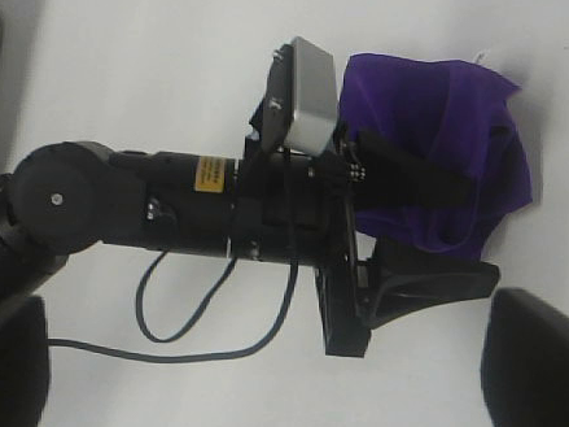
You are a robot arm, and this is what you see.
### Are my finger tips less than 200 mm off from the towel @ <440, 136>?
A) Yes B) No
B

